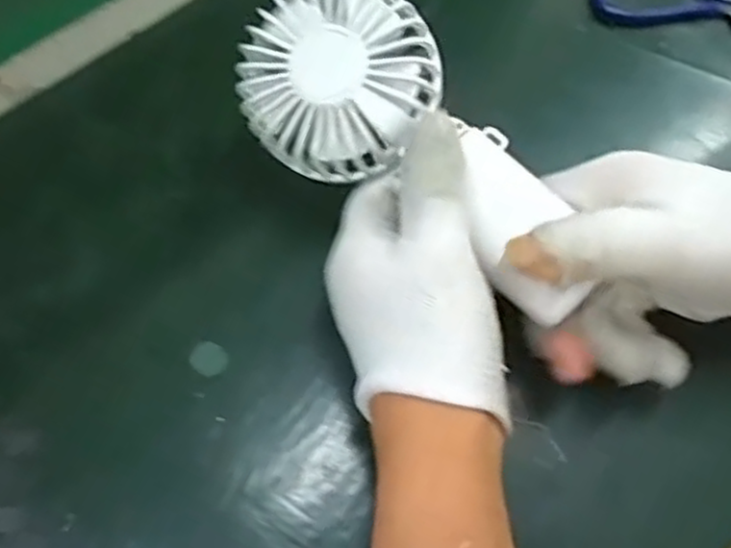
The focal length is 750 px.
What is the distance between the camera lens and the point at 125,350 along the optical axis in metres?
0.35

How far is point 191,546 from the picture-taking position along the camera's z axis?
1.040ft

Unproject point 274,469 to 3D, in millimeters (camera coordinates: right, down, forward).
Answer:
(-41, 87, 331)

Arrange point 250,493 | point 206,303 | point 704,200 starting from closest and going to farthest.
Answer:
point 704,200 < point 250,493 < point 206,303

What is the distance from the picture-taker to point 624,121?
1.393ft

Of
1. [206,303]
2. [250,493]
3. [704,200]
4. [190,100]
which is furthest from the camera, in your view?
[190,100]

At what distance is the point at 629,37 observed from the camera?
1.419ft

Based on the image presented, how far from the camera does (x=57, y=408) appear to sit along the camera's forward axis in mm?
339

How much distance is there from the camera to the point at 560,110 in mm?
426

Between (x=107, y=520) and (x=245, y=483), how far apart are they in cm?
6.3

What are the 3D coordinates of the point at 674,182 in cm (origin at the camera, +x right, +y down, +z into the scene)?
(12.1, -3.6, 30.6)

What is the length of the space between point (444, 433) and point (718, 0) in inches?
12.46

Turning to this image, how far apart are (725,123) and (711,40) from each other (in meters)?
0.05

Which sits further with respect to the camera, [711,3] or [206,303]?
[711,3]

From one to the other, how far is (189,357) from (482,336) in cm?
14.4

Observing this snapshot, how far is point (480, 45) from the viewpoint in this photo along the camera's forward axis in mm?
430

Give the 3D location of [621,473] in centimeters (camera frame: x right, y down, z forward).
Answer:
(11.6, 9.1, 35.1)

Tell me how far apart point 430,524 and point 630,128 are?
263 mm

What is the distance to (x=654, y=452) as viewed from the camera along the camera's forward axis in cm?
35.4

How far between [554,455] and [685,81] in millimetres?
224

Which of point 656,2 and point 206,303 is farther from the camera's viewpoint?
point 656,2

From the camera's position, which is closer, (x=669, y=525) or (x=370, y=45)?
(x=370, y=45)

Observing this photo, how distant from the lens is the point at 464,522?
10.30 inches
